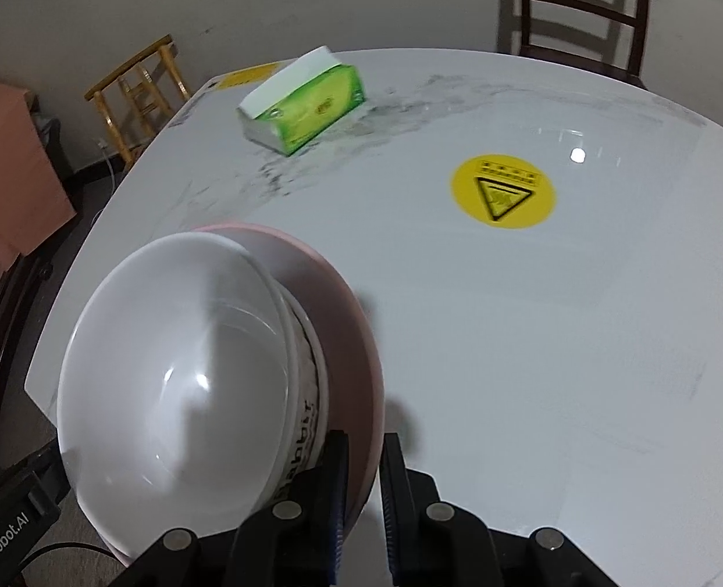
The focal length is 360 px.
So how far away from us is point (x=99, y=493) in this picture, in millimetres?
Looks like 96 mm.
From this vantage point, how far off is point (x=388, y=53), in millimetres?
It's about 491 mm away.
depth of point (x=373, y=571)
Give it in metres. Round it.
It's about 0.18 m away.
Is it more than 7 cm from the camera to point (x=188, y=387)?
yes
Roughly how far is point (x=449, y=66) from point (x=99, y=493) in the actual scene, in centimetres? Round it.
I get 58 cm.
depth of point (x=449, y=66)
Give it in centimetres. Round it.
44 cm or so.
